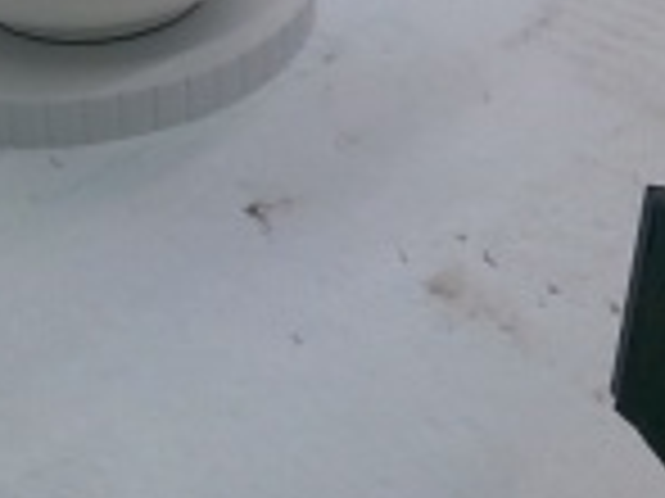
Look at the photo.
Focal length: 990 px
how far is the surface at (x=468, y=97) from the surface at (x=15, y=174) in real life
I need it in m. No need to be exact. 0.13 m
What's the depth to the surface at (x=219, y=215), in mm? 253 mm
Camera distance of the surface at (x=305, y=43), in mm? 315 mm
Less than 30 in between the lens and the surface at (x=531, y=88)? yes
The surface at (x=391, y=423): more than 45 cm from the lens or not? no
